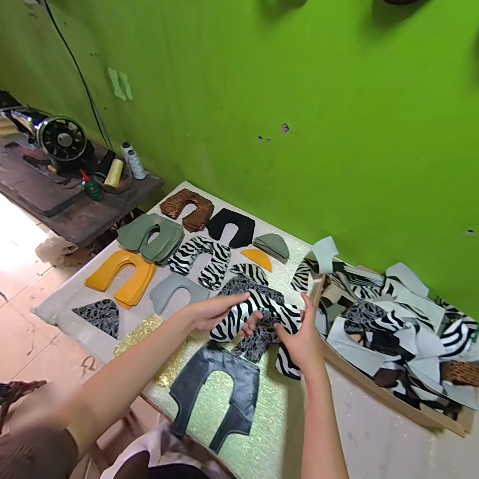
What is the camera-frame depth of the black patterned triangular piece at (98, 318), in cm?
57.6
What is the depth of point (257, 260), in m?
0.70
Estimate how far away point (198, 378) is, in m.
0.48
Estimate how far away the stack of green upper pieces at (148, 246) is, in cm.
67.4
